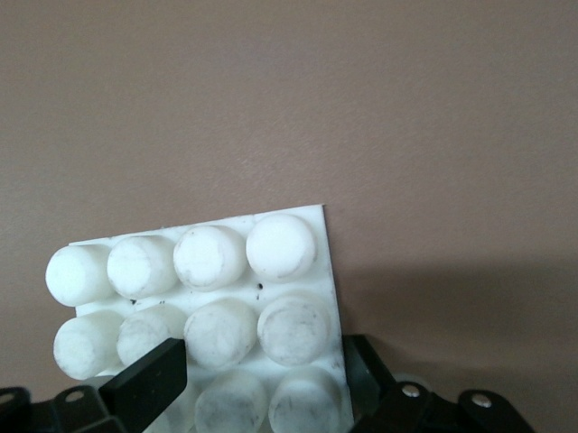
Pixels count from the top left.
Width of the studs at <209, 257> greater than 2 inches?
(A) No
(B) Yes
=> (A)
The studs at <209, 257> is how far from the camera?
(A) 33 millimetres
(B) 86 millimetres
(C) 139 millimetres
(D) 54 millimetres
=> (C)
